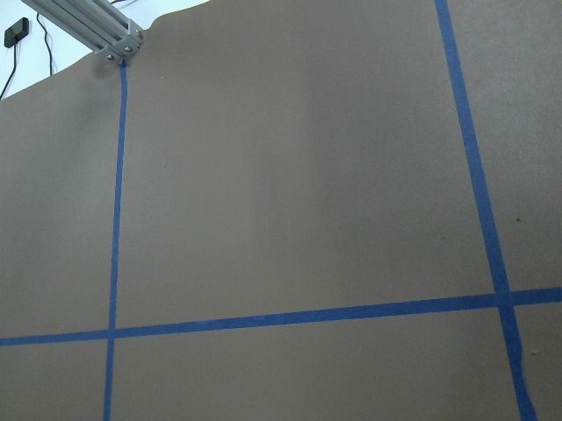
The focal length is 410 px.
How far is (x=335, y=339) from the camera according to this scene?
1.126 ft

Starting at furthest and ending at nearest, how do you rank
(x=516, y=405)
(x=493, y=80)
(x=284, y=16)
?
1. (x=284, y=16)
2. (x=493, y=80)
3. (x=516, y=405)

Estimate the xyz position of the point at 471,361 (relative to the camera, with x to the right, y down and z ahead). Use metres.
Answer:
(0.139, 0.112, 0.296)

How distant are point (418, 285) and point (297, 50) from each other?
27.4cm

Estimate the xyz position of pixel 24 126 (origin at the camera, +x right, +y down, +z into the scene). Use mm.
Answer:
(-405, -130, 636)

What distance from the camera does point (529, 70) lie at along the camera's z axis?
1.074 ft

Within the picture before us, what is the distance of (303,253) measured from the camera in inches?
14.81

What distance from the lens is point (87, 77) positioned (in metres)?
0.592

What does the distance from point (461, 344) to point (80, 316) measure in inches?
16.38

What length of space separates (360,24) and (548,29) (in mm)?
164

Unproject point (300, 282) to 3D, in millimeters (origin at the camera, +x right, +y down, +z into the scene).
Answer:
(18, 67, 370)

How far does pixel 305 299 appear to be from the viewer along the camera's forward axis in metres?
0.364

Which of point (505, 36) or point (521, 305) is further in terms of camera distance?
point (505, 36)

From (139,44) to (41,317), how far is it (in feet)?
1.245

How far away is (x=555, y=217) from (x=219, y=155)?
1.038 feet

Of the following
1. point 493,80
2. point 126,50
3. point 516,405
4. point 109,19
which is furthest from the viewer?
point 126,50

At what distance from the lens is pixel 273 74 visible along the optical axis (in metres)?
0.442

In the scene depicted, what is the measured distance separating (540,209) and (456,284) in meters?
0.083

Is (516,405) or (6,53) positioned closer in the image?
(516,405)

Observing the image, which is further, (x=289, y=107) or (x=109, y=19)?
(x=109, y=19)

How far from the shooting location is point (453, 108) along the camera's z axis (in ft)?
1.138

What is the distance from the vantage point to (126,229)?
0.484 m

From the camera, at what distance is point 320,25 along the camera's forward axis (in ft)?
1.413
